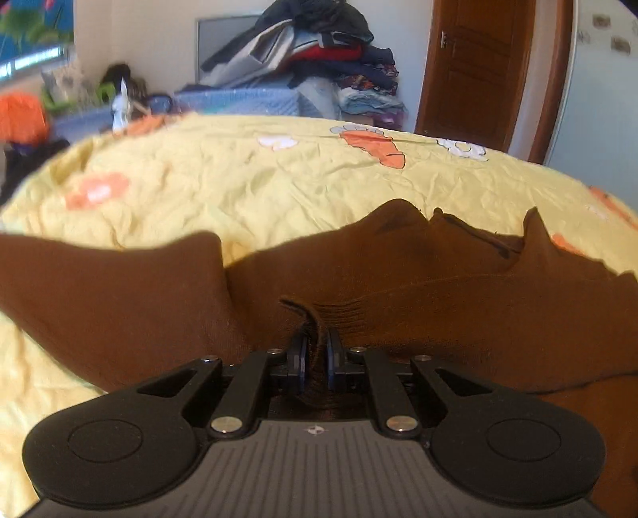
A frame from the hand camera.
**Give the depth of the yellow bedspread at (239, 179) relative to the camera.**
28.3 centimeters

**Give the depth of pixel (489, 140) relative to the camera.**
213.5 centimeters

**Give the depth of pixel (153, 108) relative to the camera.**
69.4 centimeters

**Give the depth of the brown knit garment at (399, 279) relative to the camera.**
17.9 centimeters

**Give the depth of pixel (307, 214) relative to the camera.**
24.4 centimeters

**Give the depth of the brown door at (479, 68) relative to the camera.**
176.5 centimeters

